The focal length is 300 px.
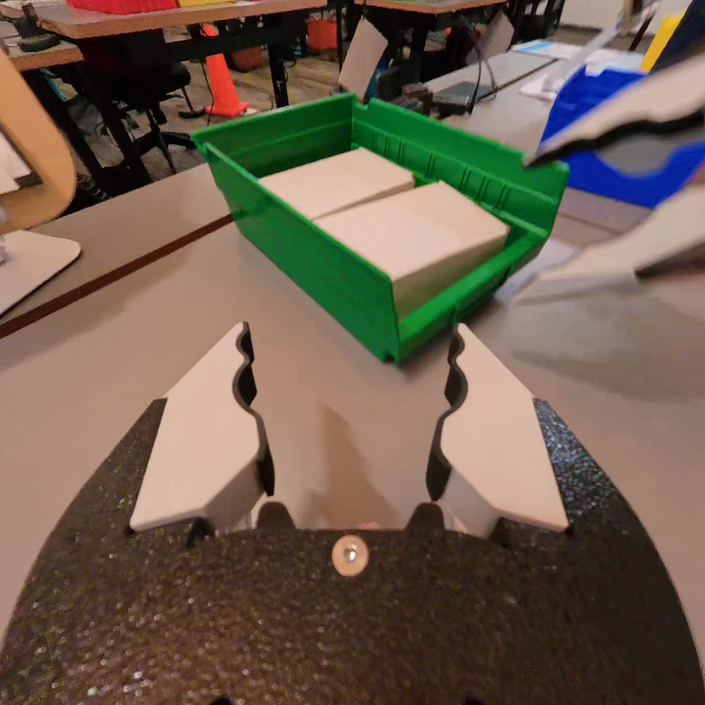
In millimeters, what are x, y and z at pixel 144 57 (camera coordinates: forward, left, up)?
(1178, 827, 1175)

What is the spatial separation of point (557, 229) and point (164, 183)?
55.7cm

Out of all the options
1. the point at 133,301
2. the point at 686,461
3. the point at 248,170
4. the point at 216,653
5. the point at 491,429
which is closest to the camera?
the point at 216,653

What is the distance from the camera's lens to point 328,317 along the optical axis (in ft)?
0.940

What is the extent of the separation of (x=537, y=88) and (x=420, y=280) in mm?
868

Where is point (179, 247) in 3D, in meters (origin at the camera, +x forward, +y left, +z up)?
(0.351, 0.205, 0.125)

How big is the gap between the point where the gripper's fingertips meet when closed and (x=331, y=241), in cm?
7.1

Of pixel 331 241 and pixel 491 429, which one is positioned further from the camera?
pixel 331 241

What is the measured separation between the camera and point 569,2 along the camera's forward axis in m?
4.235

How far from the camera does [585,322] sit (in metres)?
0.284

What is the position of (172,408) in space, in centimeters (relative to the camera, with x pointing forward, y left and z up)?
(8.4, 5.1, -1.6)

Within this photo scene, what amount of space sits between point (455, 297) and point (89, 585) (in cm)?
23.3

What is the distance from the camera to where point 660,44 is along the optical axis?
2.627 feet

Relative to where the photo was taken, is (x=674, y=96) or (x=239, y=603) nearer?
(x=239, y=603)

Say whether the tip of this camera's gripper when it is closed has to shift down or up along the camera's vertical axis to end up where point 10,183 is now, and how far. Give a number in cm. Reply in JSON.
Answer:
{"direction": "up", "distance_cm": 10.8}

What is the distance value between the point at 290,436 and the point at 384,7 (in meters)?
3.549

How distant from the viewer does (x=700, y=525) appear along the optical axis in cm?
18.4

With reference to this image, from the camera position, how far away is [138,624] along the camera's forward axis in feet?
0.140

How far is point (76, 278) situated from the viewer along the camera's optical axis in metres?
0.317

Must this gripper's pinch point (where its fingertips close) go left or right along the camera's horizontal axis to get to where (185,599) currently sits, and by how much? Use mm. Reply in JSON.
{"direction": "left", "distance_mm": 25}

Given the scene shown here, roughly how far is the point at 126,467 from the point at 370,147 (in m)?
0.434

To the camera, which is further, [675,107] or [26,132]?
[26,132]

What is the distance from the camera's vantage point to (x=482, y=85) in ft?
2.499

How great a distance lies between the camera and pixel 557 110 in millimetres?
397

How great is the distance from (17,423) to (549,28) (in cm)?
526.9

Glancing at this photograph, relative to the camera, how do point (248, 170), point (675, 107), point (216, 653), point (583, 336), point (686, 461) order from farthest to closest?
point (248, 170) → point (583, 336) → point (686, 461) → point (675, 107) → point (216, 653)

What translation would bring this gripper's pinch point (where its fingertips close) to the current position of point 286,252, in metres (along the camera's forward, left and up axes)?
(0.124, 0.062, 0.079)
